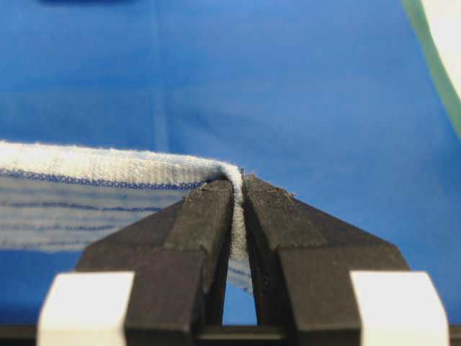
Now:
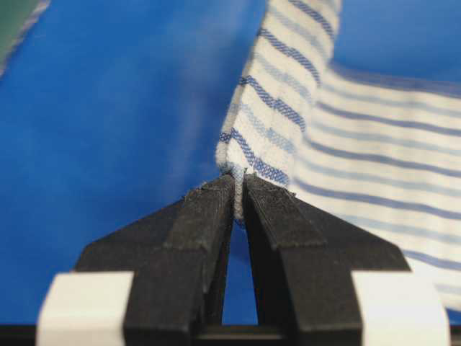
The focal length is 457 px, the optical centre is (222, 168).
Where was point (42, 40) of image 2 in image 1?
out of view
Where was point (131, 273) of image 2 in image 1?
on the gripper
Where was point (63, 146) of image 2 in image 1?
out of view
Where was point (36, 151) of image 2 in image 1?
out of view
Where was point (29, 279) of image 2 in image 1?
out of view
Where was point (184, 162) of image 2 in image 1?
out of view
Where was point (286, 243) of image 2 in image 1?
on the gripper
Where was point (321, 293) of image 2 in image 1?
on the gripper
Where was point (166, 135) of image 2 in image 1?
out of view
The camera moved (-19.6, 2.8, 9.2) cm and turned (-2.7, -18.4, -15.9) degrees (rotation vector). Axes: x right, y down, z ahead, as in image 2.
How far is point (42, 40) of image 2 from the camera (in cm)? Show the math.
Match in image 1: out of view, so can't triangulate
Estimated depth ≈ 33.5 cm
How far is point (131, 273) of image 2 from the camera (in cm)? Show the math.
Match in image 1: it moves with the camera, so can't triangulate
Estimated depth ≈ 8.5 cm
